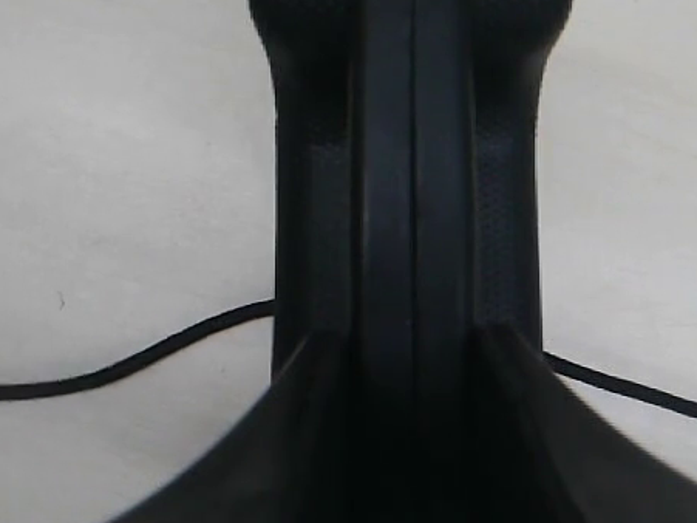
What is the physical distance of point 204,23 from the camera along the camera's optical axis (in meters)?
0.327

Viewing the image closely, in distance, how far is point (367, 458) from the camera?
11.2 cm

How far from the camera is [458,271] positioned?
11.3 centimetres

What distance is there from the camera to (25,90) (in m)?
0.324

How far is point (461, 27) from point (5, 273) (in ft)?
0.852

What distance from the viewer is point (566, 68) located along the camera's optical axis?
331 mm

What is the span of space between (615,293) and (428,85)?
0.239 metres

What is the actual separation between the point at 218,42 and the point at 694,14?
0.213 meters

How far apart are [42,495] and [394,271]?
25.8 centimetres

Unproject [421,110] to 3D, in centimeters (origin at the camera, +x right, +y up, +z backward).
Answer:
(1.1, 2.3, -11.6)

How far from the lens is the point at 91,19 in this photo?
326mm

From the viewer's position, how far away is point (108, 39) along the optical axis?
0.326m

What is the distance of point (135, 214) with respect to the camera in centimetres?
32.2

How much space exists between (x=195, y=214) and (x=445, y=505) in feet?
0.764

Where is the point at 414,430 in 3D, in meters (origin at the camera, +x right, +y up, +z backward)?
(0.010, -0.024, -0.111)

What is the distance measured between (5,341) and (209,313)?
0.081 metres

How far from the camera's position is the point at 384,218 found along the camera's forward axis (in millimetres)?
113

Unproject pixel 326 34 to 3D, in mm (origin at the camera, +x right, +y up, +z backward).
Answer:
(-4, 39, -128)
